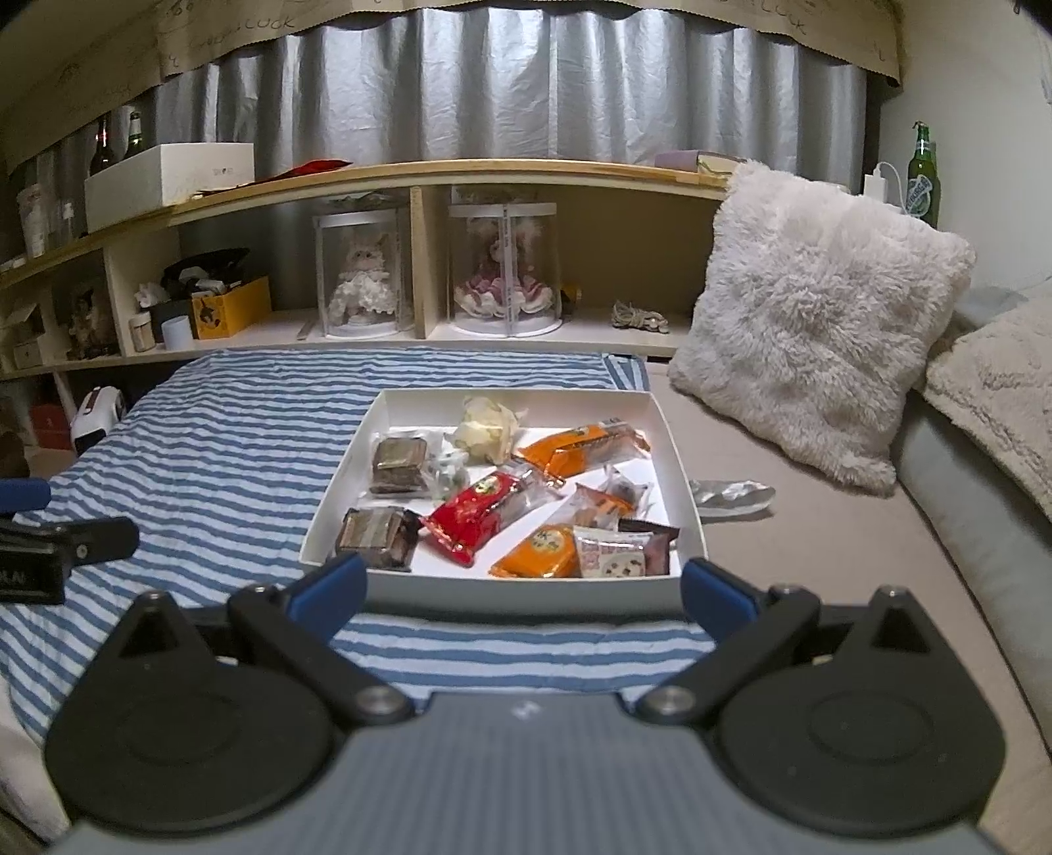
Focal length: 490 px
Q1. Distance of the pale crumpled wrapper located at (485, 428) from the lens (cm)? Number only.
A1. 50.3

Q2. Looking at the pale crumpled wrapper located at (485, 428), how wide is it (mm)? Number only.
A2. 60

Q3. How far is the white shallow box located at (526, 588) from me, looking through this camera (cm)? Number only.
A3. 34.0

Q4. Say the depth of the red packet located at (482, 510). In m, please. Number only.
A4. 0.423

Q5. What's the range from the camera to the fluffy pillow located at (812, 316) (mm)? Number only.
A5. 490

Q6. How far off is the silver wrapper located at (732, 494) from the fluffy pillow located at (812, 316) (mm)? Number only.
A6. 235

